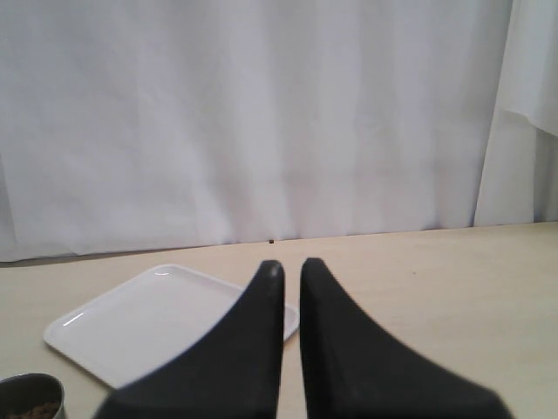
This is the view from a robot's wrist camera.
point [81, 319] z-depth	52.0cm.
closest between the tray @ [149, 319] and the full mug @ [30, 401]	The full mug.
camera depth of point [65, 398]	40.4cm.
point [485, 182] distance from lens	69.8cm.
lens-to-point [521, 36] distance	60.6cm.
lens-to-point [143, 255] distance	67.4cm.
